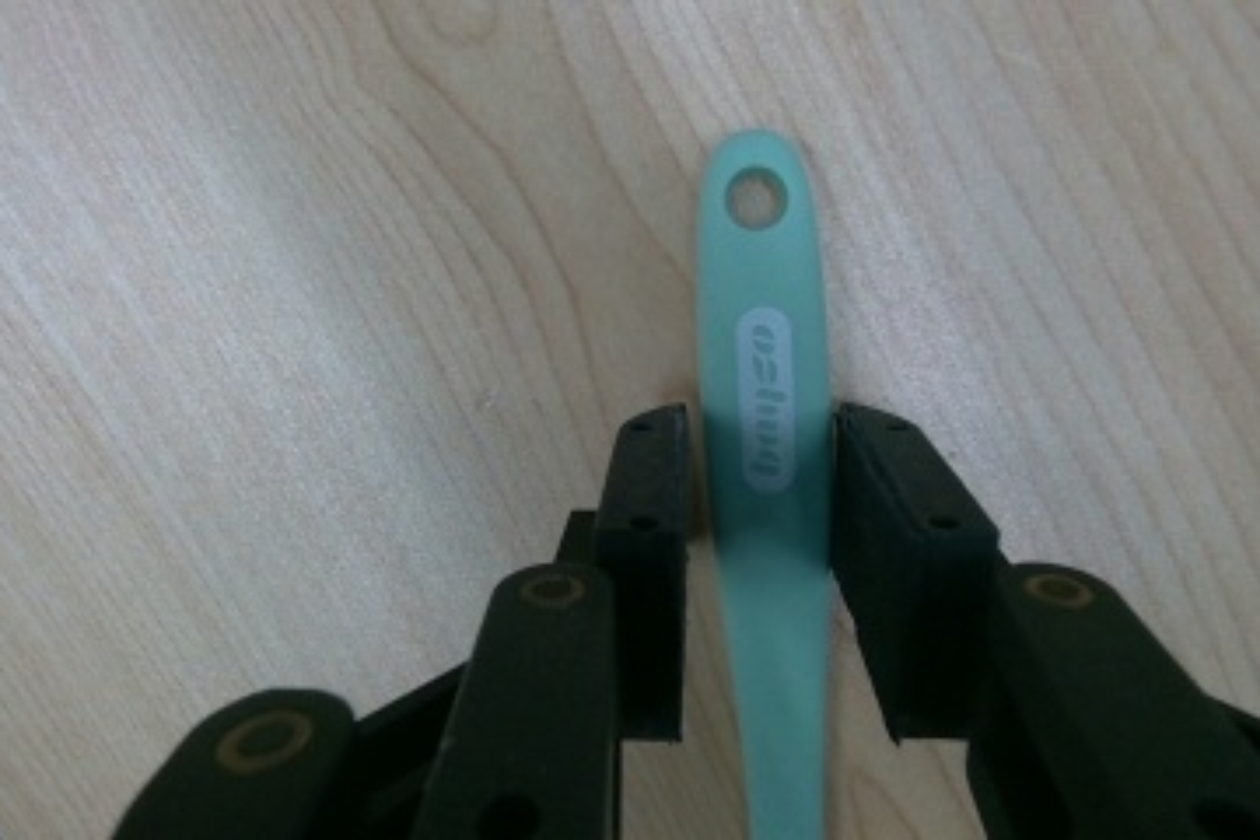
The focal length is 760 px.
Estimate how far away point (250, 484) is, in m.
0.112
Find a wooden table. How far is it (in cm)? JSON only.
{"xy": [274, 264], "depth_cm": 10.6}
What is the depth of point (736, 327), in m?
0.092
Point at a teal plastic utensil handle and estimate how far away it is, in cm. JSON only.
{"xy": [761, 264], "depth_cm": 10.1}
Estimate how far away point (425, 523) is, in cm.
11.3
